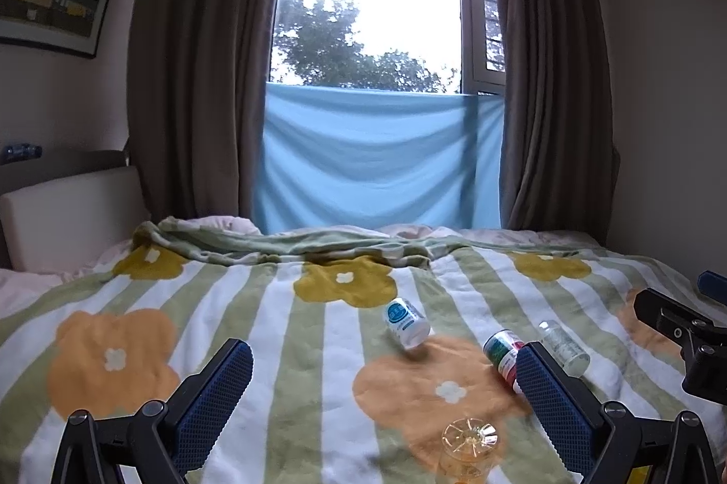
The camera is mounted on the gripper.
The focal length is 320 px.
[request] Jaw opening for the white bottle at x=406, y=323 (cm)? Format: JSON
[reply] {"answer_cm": 5.9}
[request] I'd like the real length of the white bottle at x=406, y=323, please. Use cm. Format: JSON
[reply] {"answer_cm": 9.1}
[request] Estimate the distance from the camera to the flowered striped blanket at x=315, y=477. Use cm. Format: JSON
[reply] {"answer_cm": 27.0}
